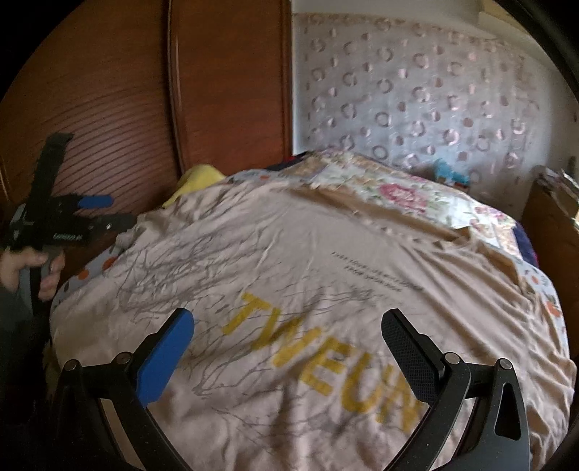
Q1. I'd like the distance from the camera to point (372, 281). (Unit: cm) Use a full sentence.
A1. Point (372, 281) sits 22.9 cm from the camera.

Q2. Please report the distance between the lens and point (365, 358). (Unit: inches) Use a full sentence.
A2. The distance between the lens and point (365, 358) is 6.4 in.

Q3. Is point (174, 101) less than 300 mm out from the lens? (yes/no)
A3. No.

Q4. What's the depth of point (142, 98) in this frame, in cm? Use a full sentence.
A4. Measured from the camera, point (142, 98) is 50.2 cm away.

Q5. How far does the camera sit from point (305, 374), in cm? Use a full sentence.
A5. Point (305, 374) has a depth from the camera of 15.4 cm.

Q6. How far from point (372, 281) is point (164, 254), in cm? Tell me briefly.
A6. Straight-line distance, point (164, 254) to point (372, 281): 25.7 cm.

